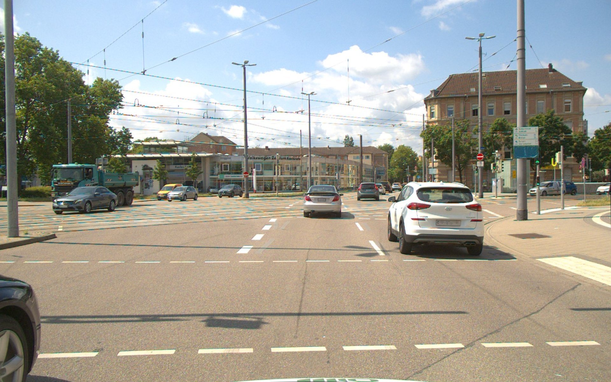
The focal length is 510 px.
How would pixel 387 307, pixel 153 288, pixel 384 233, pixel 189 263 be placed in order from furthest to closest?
pixel 384 233
pixel 189 263
pixel 153 288
pixel 387 307

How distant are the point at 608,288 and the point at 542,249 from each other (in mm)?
4596

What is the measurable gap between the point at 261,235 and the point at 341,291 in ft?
28.0

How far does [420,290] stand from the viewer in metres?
7.70

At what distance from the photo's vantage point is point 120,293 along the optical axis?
721cm

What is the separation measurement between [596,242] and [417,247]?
527 cm

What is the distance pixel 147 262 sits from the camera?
10.3 m

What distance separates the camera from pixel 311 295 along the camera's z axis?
7.22m

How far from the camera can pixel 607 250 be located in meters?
11.7

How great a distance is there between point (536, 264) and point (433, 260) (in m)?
2.01

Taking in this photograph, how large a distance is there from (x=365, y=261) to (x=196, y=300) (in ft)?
14.9

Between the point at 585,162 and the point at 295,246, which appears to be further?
the point at 585,162

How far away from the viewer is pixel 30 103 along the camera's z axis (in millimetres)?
64421

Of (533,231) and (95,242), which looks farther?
(533,231)

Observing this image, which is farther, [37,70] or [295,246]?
[37,70]

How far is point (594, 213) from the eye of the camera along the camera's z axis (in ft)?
75.1

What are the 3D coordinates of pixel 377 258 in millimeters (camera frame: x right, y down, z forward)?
(1462, 1465, 11199)

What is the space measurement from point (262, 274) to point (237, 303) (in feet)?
7.57

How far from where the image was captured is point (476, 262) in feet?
35.0

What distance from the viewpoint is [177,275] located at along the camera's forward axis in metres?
8.87

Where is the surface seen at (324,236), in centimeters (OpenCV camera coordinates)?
(42, 141, 1577)

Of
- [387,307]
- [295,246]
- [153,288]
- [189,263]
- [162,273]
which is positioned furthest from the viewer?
[295,246]

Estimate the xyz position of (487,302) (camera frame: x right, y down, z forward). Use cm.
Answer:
(237, 146, 689)
